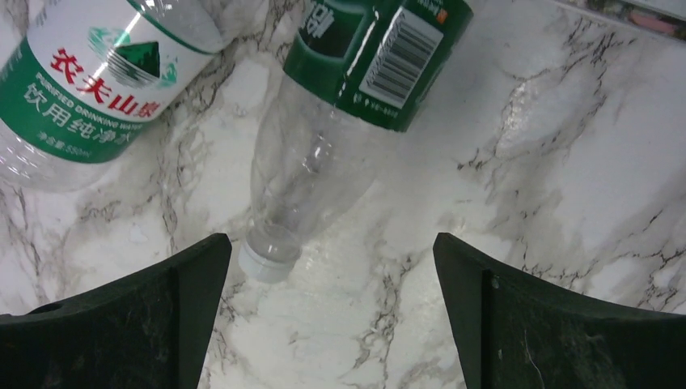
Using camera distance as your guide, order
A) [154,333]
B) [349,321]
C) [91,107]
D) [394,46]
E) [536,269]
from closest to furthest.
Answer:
[154,333]
[394,46]
[91,107]
[536,269]
[349,321]

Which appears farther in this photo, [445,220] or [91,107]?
[445,220]

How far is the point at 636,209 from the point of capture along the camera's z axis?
0.189 meters

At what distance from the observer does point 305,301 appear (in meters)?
0.244

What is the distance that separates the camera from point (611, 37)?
0.166 meters

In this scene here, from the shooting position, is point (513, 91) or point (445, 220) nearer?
point (513, 91)

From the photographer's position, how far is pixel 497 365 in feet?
0.294

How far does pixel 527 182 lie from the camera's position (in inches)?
7.62

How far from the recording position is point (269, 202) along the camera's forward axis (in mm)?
223

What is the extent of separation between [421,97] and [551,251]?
128 mm

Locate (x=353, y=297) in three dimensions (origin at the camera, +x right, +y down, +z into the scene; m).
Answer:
(0.005, 0.067, 0.236)

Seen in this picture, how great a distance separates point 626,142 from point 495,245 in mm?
85

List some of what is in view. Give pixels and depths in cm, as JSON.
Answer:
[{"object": "dark green label", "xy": [349, 69], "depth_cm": 13.1}]

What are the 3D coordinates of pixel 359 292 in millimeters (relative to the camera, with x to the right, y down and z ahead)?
(9, 64, 234)

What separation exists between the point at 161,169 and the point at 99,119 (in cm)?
6.9

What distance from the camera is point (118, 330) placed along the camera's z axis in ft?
0.250

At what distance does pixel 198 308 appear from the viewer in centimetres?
11.7
